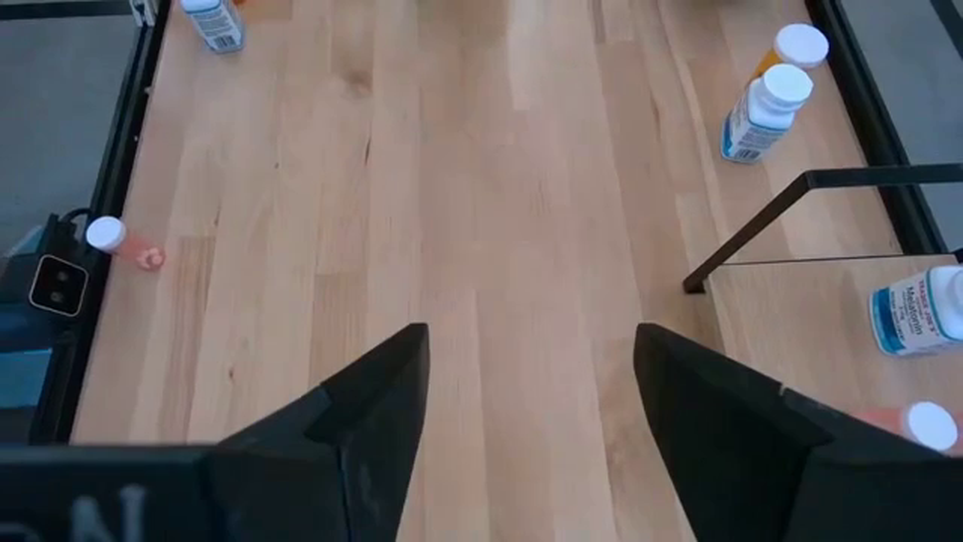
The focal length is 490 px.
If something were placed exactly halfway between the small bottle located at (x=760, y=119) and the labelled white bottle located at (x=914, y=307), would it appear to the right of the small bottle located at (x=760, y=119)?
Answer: Yes
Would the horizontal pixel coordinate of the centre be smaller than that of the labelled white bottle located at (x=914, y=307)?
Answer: Yes
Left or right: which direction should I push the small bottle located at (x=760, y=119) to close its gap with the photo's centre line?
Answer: Left
